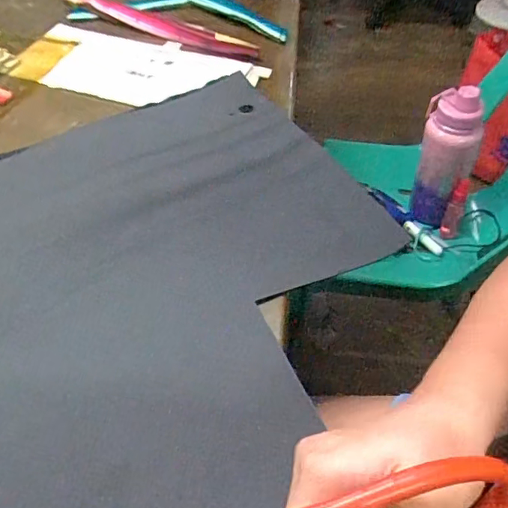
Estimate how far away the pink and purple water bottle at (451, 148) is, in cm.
81.6
